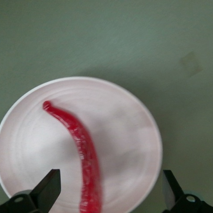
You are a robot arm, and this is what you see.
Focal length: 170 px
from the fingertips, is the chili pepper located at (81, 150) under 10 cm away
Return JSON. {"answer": true}
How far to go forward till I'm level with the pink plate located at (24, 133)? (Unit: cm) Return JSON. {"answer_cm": 5.1}
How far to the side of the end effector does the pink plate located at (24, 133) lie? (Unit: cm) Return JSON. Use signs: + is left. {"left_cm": 11.3}
